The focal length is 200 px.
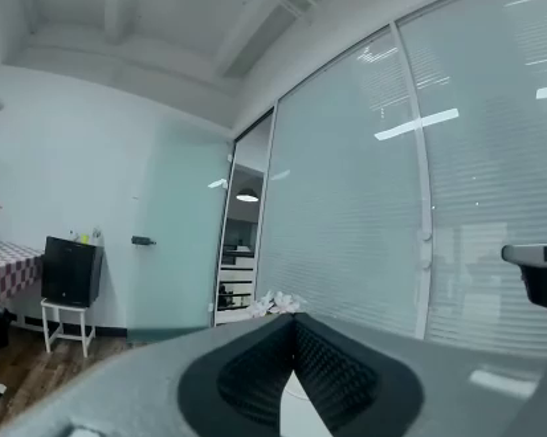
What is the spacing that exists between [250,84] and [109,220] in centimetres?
232.9

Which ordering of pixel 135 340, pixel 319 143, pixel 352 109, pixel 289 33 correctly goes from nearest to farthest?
pixel 352 109 → pixel 319 143 → pixel 135 340 → pixel 289 33

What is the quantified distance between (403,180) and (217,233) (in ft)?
6.486

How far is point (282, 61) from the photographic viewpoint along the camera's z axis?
1774mm

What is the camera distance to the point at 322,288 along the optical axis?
940 mm

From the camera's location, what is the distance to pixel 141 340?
167.6cm

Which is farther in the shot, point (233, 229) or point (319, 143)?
point (233, 229)

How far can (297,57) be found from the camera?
1.547 m

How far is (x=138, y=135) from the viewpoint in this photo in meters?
1.844

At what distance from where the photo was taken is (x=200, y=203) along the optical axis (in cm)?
218.0

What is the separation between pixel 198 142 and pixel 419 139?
222.3cm

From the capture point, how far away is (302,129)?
1.289 meters

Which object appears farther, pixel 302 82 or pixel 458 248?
pixel 302 82

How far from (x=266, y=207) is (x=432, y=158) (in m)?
1.104

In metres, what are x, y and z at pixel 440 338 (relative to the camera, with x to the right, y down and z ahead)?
(0.540, 0.402, 0.466)

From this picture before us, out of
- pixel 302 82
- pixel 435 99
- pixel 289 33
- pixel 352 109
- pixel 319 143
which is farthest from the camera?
pixel 289 33

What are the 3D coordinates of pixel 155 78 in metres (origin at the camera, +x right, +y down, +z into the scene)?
(-1.480, -1.697, 2.003)

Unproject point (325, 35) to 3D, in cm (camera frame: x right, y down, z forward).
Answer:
(38.6, -151.5, 126.0)

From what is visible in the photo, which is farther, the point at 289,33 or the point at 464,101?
the point at 289,33

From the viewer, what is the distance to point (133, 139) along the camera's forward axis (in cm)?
181.2

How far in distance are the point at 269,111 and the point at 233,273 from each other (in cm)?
199.5

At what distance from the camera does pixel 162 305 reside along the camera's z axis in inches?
72.88

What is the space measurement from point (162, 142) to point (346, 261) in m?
2.171
